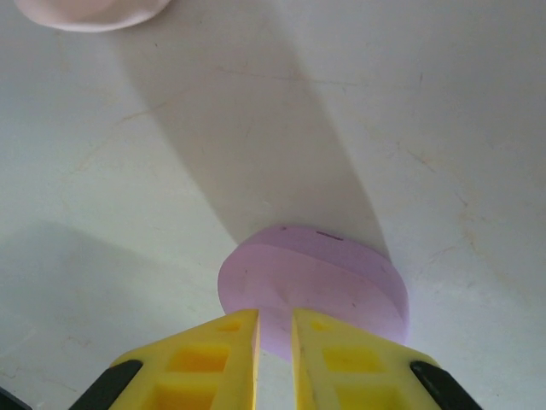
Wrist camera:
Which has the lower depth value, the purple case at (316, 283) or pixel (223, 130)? The purple case at (316, 283)
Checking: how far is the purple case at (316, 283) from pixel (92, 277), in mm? 141 millimetres
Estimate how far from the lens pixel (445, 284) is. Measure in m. 0.103 metres
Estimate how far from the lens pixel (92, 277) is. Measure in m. 0.181 metres
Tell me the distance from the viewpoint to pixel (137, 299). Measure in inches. 6.7 inches
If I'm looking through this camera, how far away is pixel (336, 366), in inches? 2.8 inches
